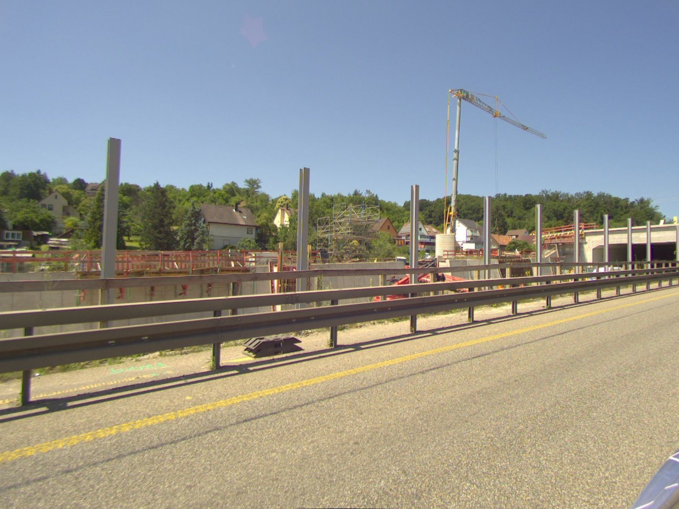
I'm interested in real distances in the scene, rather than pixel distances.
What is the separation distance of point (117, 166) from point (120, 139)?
57cm

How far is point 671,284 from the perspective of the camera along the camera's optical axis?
67.4ft

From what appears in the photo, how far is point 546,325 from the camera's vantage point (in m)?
8.66

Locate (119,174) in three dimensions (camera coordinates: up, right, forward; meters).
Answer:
(1.69, -4.80, 9.27)

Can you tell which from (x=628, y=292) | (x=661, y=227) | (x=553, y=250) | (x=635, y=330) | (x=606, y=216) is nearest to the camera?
(x=635, y=330)

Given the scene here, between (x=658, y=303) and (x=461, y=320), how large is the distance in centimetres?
737

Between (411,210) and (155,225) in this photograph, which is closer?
(411,210)

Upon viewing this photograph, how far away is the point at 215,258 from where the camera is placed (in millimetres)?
29924

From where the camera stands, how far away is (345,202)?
5123cm

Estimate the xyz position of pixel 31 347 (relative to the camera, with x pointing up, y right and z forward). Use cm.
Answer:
(-510, -1765, 2445)

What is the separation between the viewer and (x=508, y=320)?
940 centimetres

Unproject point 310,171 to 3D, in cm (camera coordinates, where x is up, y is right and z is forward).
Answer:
(234, -84, 1238)

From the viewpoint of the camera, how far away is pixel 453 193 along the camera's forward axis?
70778mm

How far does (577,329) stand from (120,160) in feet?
33.0

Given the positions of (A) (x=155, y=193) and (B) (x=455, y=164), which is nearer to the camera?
(A) (x=155, y=193)

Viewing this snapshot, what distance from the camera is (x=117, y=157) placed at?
9092mm

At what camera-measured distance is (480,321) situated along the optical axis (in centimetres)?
919

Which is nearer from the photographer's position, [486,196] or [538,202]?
[486,196]

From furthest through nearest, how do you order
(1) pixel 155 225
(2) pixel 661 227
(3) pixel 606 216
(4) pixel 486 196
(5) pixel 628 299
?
(2) pixel 661 227 → (1) pixel 155 225 → (3) pixel 606 216 → (4) pixel 486 196 → (5) pixel 628 299

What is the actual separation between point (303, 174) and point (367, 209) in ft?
145

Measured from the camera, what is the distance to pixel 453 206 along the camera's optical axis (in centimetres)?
7042

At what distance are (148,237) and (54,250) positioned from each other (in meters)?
30.5

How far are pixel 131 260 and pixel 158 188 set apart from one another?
3032 centimetres
